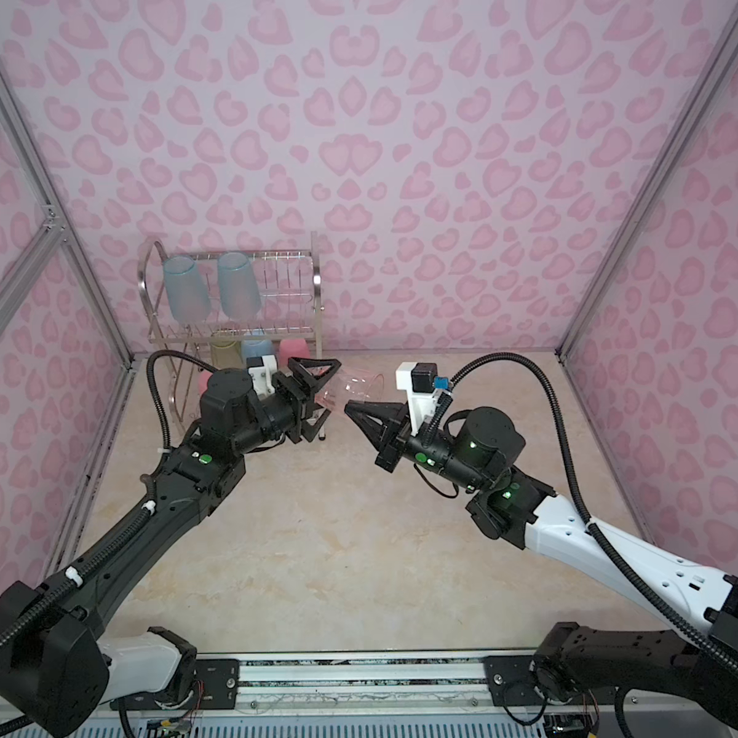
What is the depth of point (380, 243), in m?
1.031
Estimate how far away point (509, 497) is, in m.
0.564
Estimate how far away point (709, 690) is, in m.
0.431
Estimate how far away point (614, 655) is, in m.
0.557
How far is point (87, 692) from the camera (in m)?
0.429
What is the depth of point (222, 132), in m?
0.854
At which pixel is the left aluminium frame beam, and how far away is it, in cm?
(51, 231), 90.7 cm
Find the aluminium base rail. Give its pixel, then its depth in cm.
(275, 689), 75.9 cm
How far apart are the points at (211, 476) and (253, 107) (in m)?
0.674
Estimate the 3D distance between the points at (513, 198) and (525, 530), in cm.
71.4
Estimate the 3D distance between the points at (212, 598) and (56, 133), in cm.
89.6
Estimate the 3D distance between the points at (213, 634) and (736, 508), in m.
0.918
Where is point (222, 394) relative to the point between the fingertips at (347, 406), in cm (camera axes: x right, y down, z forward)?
-15.7, -1.7, -10.5
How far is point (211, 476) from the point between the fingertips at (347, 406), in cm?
21.9
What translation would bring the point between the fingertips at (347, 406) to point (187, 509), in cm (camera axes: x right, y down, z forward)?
-18.8, 11.3, -14.1
